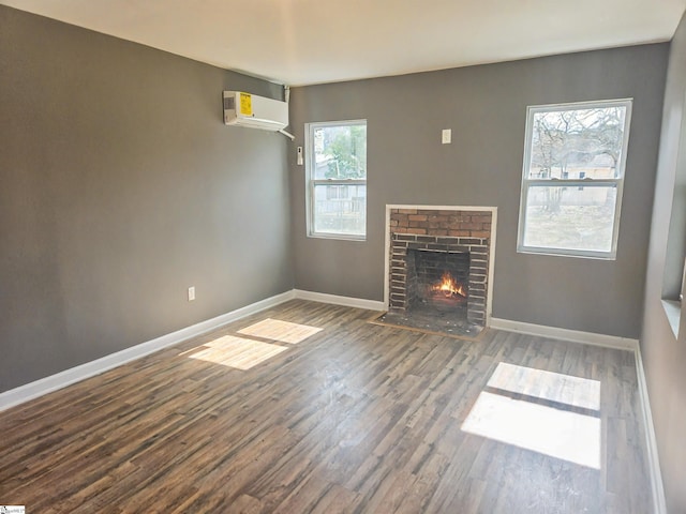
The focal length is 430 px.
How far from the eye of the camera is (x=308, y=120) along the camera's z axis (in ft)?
15.7

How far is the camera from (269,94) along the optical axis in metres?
4.54

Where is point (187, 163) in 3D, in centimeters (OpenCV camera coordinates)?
(-134, -81, 373)

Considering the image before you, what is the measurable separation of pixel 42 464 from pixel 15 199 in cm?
154

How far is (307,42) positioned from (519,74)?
1842 mm

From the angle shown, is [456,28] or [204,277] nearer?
[456,28]

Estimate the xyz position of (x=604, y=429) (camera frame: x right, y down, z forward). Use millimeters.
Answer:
(1470, 975, 2443)

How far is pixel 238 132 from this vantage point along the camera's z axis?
4.21 m

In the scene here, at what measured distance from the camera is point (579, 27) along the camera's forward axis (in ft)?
9.44

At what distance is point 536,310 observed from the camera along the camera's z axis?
12.9ft

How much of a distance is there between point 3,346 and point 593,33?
435 cm

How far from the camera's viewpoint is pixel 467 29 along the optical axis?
2.91 m

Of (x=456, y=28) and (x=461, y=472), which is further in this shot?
(x=456, y=28)

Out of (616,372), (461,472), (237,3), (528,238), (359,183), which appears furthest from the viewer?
(359,183)

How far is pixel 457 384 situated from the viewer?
2.99 metres

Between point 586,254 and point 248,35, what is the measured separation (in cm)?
319

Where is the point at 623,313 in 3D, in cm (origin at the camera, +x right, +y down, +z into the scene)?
(231, 46, 357)

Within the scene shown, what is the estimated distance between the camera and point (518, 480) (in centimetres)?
204

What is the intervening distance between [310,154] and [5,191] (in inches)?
116

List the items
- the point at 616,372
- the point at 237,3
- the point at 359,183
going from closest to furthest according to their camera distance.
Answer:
1. the point at 237,3
2. the point at 616,372
3. the point at 359,183

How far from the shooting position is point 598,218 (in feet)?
11.8

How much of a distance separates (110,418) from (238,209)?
2.28 meters

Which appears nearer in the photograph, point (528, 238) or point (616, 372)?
point (616, 372)
